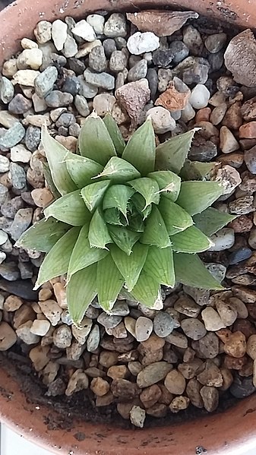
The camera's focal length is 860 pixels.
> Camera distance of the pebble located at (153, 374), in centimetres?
26.0 cm
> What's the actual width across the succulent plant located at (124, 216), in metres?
0.055 m
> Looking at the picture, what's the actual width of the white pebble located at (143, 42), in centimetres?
0.6 cm
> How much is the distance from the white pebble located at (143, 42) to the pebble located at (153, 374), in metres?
0.102 m
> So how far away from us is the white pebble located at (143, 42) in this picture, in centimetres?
26.4 cm
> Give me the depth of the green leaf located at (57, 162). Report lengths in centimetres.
23.0 cm
